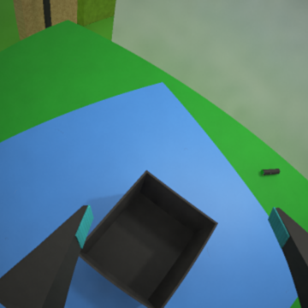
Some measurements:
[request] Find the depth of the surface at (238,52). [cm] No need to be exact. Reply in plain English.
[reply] Seen from the camera, the surface at (238,52) lies at a depth of 48 cm.
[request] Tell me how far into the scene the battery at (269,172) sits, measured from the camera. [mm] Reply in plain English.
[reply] Along the camera's viewing axis, the battery at (269,172) is 328 mm out.
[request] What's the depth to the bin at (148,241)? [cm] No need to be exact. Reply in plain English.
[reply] The bin at (148,241) lies at roughly 24 cm from the camera.
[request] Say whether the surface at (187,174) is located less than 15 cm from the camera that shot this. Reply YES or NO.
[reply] NO
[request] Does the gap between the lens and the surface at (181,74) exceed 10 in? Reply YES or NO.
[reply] YES
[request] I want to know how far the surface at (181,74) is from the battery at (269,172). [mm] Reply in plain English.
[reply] The surface at (181,74) and the battery at (269,172) sit about 459 mm from each other.
